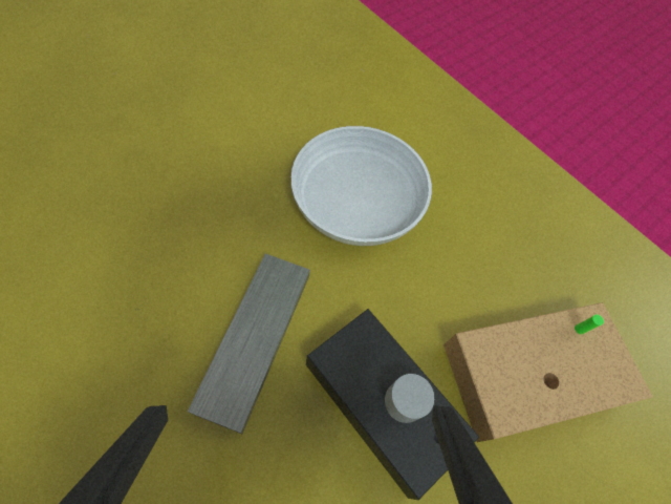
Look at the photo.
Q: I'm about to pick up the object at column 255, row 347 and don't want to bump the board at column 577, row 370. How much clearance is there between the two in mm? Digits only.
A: 75
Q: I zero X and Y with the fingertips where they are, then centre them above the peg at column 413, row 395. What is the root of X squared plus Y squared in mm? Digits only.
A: 46
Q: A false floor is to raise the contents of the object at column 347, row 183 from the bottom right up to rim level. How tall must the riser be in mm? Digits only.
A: 14
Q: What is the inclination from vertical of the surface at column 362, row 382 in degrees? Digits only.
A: 90
